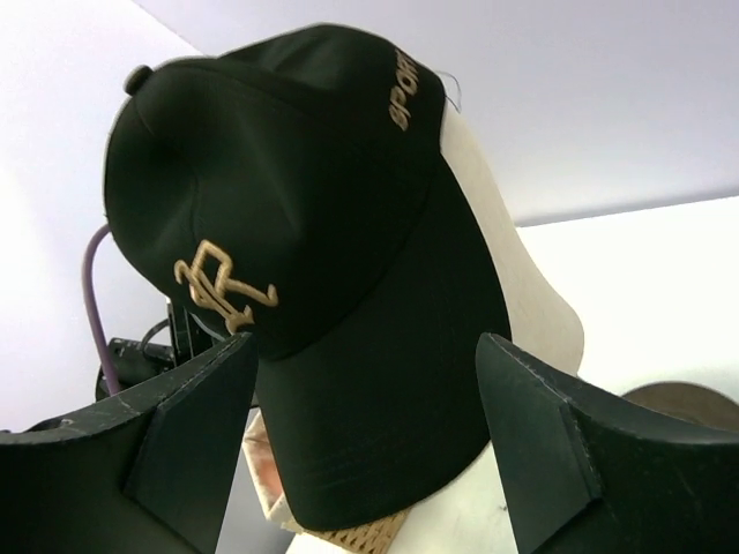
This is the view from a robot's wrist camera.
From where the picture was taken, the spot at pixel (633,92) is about 0.455 meters away.
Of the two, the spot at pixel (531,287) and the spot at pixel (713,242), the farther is the spot at pixel (713,242).
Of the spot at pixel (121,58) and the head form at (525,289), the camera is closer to the head form at (525,289).
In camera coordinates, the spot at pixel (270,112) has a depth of 0.181 meters.
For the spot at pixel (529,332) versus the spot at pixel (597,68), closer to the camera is the spot at pixel (529,332).
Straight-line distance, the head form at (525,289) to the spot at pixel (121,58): 0.784 meters.
